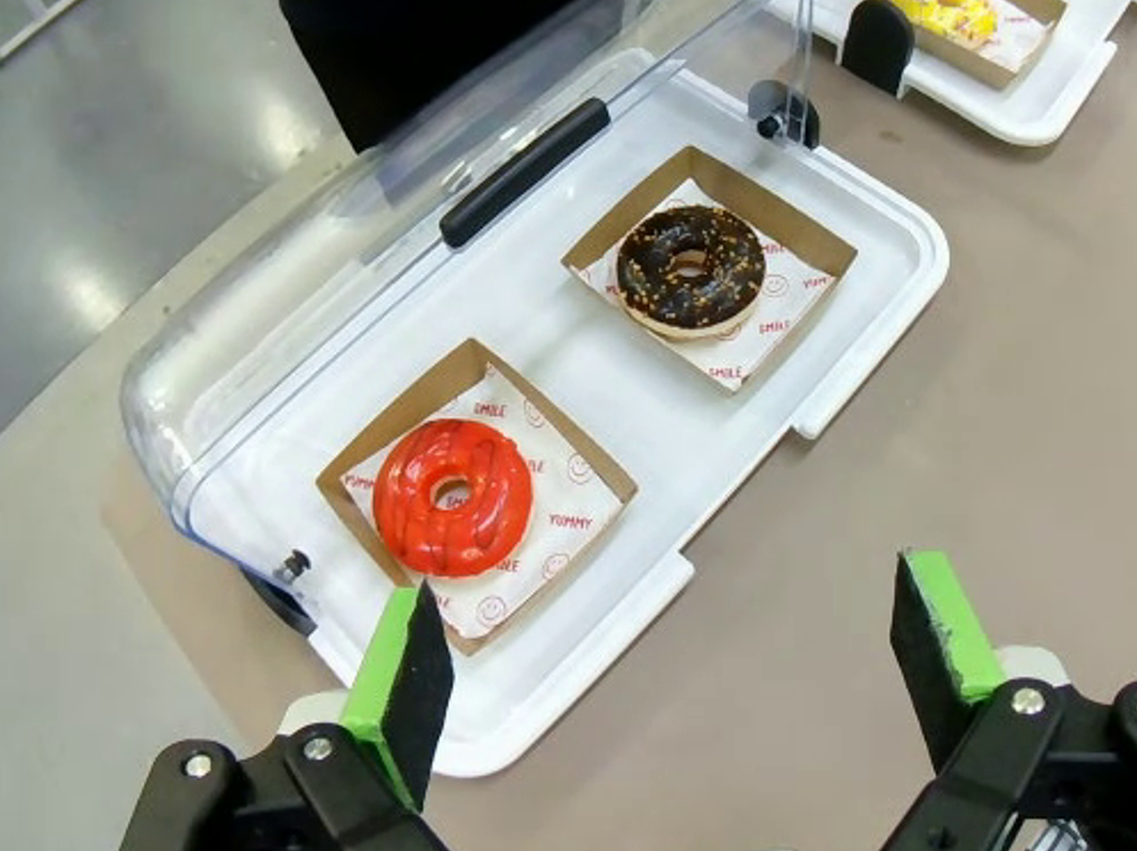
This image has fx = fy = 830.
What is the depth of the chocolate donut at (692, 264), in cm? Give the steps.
Physical span ≈ 9.0 cm
Edges: (618, 272), (765, 272)
Apparent span = 765 - 618 = 147 px
Depth = focal length × physical span / apparent span = 830 × 9.0 / 147 = 50.8 cm
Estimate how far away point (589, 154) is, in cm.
58.6
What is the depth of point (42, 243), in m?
1.634
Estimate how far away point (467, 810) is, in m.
0.388
